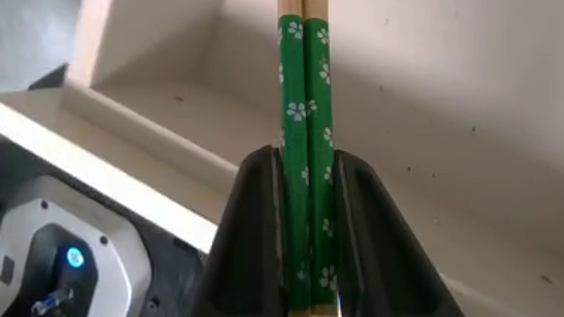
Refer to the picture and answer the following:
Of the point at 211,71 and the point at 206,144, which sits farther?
the point at 211,71

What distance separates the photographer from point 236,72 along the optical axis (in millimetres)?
395

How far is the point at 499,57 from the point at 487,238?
12.5 centimetres

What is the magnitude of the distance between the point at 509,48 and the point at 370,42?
94mm

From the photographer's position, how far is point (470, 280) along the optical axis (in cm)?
24.1

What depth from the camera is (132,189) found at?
225mm

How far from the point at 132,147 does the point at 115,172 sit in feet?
0.099

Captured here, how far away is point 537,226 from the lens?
0.354 meters

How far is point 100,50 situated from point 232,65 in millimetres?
128

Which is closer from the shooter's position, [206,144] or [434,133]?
[206,144]

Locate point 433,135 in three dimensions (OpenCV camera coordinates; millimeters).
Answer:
(112, -17, 364)

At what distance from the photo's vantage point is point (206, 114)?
321 mm

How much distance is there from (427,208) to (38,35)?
2.701ft

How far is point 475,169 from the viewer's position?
0.361 m

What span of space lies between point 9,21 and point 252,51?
738mm

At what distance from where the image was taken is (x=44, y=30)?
890 millimetres

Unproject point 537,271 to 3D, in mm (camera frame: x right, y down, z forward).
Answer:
(158, 70, 301)

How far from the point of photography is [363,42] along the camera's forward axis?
36.5cm

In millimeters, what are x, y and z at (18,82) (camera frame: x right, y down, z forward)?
(-517, -147, 947)

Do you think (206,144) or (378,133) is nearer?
(206,144)

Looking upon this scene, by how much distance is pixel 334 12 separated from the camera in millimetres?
367
